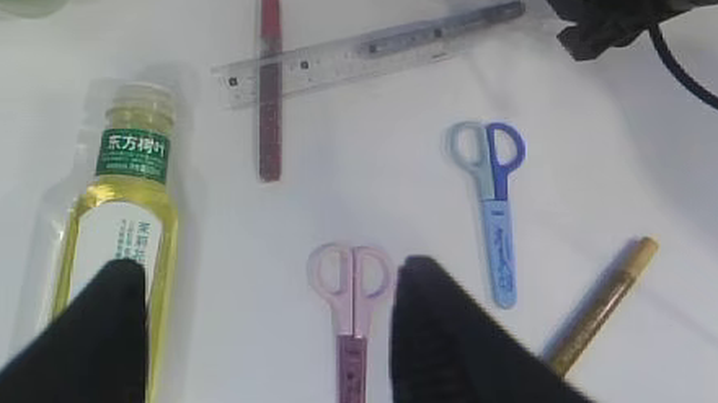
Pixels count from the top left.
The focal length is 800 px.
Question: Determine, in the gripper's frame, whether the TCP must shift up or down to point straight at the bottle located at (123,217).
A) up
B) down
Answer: B)

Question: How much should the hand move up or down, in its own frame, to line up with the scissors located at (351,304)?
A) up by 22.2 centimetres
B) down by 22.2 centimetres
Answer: B)

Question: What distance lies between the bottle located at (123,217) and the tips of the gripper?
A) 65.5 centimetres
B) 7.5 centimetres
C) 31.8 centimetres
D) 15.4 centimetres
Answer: C)

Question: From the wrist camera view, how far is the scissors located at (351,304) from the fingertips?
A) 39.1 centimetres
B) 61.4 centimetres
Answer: A)

